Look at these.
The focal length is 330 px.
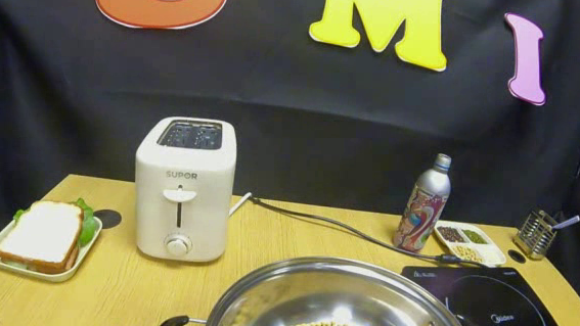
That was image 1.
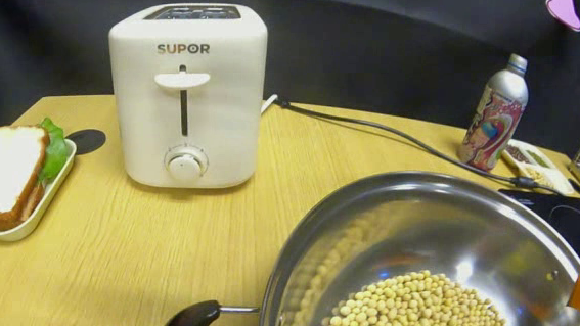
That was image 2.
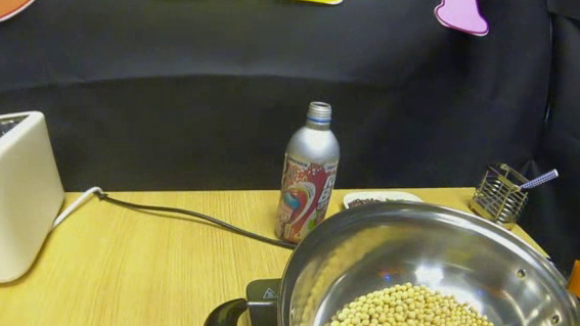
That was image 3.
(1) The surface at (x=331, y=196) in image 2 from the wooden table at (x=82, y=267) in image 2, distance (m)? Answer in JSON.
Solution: {"estimate_m": 0.176}
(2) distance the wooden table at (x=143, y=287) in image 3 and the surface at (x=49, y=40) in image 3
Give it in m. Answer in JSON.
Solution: {"estimate_m": 0.475}
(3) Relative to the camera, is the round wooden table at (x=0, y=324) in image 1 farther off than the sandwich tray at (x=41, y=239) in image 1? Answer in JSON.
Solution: {"estimate": false}
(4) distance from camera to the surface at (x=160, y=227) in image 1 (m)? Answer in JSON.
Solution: {"estimate_m": 0.355}
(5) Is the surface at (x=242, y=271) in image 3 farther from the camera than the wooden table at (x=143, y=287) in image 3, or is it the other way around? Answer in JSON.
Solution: {"estimate": "surface at (x=242, y=271) in image 3"}
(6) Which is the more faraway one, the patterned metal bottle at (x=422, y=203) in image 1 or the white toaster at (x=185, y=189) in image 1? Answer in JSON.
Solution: {"estimate": "patterned metal bottle"}
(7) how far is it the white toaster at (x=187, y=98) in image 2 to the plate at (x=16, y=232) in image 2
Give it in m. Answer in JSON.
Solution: {"estimate_m": 0.173}
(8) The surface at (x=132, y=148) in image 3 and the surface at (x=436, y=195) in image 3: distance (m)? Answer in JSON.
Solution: {"estimate_m": 0.549}
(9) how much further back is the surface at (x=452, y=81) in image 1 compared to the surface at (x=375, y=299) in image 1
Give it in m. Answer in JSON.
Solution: {"estimate_m": 0.390}
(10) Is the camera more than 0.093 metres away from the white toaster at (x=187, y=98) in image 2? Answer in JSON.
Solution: {"estimate": true}
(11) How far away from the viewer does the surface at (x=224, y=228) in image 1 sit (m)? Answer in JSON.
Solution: {"estimate_m": 0.388}
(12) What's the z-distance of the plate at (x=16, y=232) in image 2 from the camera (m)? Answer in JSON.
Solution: {"estimate_m": 0.173}
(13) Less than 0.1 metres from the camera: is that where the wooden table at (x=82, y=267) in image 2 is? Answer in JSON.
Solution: {"estimate": false}
